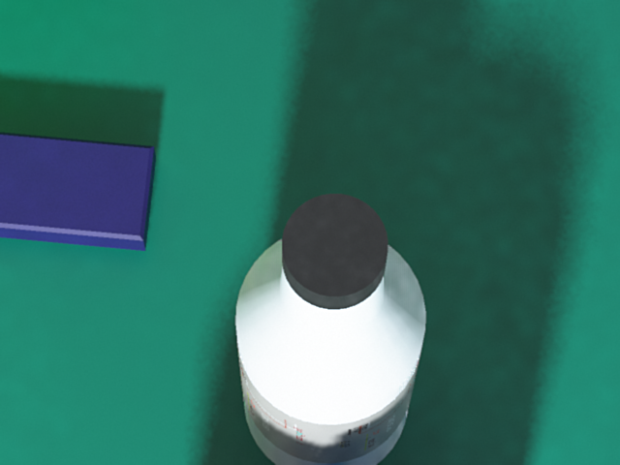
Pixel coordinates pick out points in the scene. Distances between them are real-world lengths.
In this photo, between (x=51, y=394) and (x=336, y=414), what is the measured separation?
171 mm

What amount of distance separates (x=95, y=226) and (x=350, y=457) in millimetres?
132

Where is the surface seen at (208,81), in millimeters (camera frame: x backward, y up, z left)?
(-998, 57, 38)

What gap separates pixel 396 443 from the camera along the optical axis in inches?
37.95

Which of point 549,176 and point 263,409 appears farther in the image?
point 549,176

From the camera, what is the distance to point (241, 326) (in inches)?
32.63

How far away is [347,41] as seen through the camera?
1.003m

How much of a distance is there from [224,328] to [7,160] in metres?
0.101

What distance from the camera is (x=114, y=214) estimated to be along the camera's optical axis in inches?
38.04

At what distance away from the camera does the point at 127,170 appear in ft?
3.184

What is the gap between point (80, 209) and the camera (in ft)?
3.171

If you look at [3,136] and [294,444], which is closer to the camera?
[294,444]

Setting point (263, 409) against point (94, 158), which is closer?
point (263, 409)

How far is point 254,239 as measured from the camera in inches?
38.70

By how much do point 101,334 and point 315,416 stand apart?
0.159m

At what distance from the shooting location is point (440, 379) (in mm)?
970

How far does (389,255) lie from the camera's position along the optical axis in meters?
0.824

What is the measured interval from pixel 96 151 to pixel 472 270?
5.74 inches

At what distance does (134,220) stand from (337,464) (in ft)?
0.393

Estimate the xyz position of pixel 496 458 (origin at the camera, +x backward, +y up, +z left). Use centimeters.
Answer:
(-96.3, -8.2, -6.8)

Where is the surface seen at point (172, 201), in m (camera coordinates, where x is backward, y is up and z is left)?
(-0.987, 0.012, 0.051)
